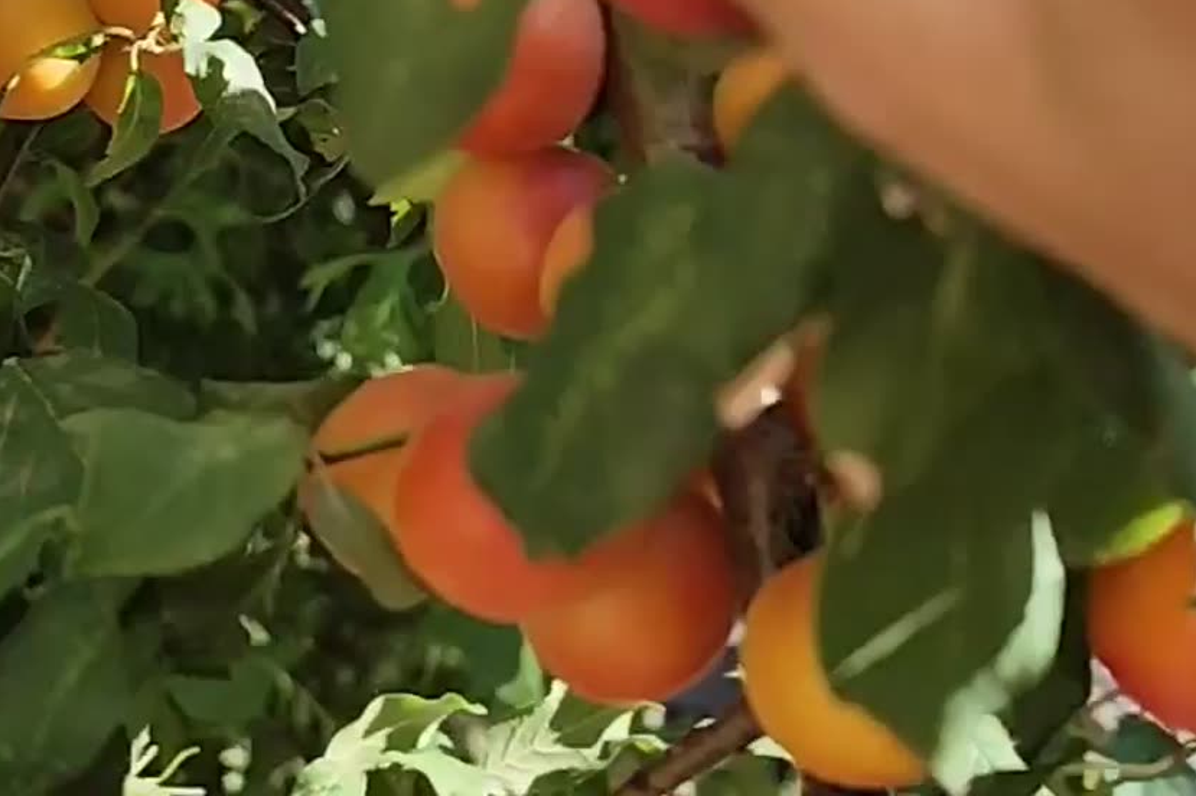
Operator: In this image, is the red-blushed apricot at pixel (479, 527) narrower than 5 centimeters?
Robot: Yep.
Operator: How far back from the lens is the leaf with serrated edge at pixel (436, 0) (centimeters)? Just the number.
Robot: 39.8
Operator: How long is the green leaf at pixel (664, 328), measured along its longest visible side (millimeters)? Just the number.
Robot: 57
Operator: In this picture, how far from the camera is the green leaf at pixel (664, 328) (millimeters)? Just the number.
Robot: 389
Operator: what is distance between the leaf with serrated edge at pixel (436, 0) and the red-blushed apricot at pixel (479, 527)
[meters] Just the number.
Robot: 0.087
